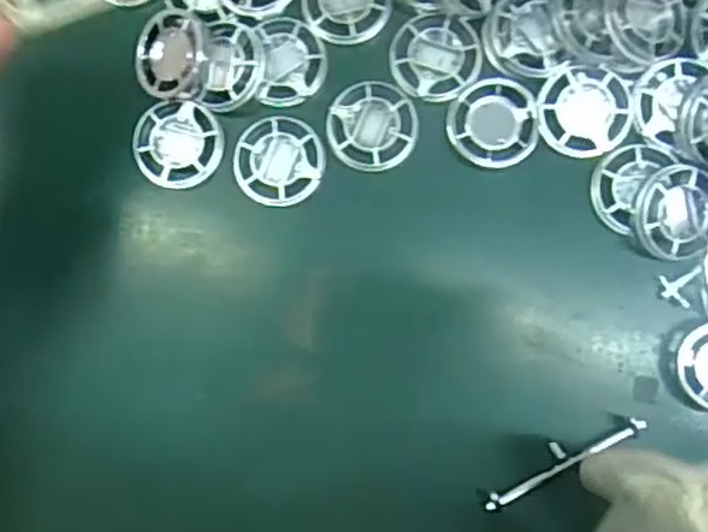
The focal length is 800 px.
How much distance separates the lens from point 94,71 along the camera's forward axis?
0.421 metres

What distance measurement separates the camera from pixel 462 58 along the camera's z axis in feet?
1.139

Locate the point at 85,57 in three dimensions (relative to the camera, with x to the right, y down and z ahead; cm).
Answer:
(-14.2, -11.0, 41.9)

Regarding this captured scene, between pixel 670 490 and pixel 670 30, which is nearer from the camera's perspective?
pixel 670 490

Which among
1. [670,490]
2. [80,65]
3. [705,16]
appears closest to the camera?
[670,490]

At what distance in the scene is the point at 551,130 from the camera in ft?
1.114

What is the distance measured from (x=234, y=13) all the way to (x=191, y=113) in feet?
0.161

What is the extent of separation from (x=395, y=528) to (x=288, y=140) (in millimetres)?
173

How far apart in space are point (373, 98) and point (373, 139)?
0.71 inches

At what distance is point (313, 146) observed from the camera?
347mm

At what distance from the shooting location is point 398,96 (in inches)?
13.59

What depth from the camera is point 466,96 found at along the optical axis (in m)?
0.342

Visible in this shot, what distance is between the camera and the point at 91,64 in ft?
1.378

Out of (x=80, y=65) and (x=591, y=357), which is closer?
(x=591, y=357)

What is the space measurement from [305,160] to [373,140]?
3.1 centimetres

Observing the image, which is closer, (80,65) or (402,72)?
(402,72)

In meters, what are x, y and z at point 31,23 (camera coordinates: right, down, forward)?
(-0.118, -0.089, 0.290)

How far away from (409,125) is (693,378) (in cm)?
15.9

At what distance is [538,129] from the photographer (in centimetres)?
34.0

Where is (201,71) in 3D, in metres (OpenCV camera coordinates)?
(-0.067, -0.086, 0.350)

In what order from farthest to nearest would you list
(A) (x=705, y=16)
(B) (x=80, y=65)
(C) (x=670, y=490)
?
(B) (x=80, y=65)
(A) (x=705, y=16)
(C) (x=670, y=490)

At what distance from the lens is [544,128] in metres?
0.340

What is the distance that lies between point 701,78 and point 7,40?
0.272 m
